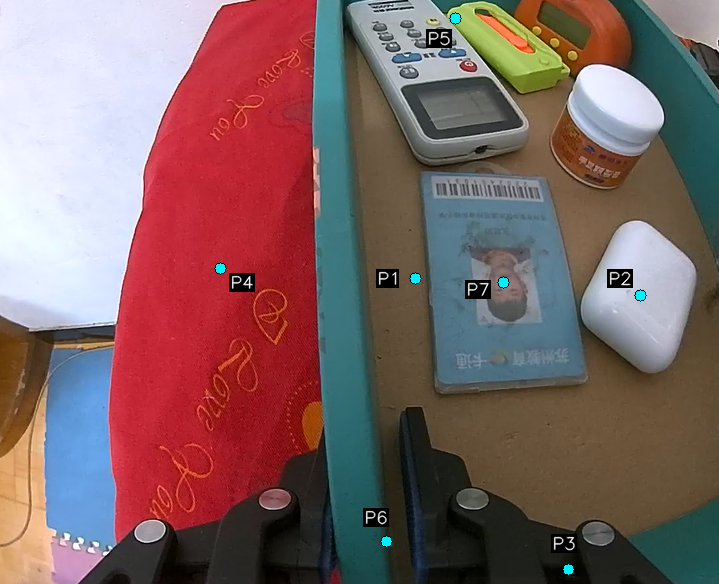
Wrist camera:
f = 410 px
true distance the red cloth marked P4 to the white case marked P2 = 155 mm
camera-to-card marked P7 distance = 141 mm
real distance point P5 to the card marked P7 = 159 mm
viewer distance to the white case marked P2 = 117 mm
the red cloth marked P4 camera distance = 153 mm
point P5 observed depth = 189 mm
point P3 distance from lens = 58 mm
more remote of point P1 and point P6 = Point P1
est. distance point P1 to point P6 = 94 mm
